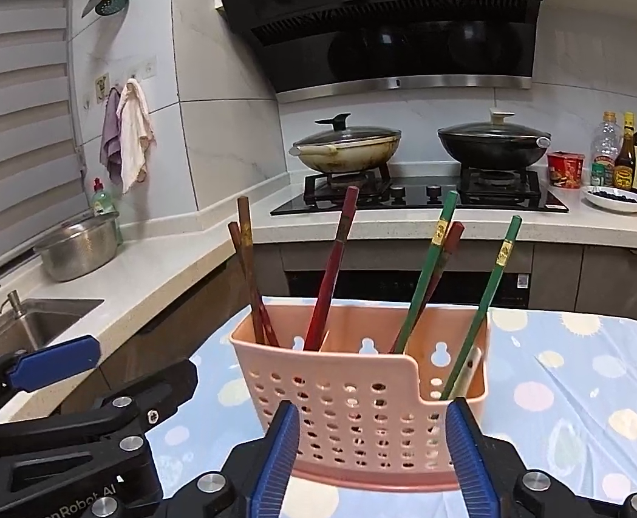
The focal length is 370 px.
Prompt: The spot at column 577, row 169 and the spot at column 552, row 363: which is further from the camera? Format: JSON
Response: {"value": "spot at column 577, row 169"}

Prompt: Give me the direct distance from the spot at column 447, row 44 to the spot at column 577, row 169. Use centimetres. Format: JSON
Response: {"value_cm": 57.6}

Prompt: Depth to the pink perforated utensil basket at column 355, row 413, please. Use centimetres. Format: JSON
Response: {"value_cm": 25.5}

